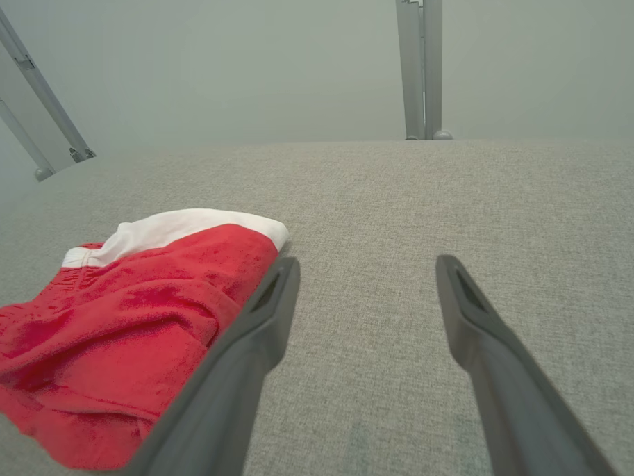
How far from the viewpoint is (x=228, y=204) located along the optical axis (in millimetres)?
336

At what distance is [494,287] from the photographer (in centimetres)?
19.3

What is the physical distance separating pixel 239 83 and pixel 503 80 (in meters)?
0.501

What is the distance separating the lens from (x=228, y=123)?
788 millimetres

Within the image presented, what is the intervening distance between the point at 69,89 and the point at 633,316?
1.143 m

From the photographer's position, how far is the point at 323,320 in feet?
0.686

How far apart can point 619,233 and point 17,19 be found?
3.824ft

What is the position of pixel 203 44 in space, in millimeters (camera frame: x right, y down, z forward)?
(-220, -375, 685)

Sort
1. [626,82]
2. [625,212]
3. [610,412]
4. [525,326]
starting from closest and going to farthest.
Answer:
[610,412], [525,326], [625,212], [626,82]

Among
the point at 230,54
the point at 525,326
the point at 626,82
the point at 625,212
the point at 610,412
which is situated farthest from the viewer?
the point at 230,54

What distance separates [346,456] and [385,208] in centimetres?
17.9

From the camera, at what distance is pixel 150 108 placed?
837mm

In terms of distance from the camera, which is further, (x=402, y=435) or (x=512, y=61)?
(x=512, y=61)

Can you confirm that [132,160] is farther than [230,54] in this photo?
No

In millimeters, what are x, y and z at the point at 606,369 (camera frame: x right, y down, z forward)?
(138, 63, 145)

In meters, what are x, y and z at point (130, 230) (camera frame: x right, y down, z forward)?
(-0.132, -0.005, 0.258)

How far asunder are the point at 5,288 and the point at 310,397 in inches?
11.95

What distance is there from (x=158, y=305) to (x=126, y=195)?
272mm

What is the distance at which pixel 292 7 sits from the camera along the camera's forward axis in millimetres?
581

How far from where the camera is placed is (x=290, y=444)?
165mm

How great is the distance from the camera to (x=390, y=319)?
0.644 ft

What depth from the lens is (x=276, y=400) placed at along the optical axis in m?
0.184
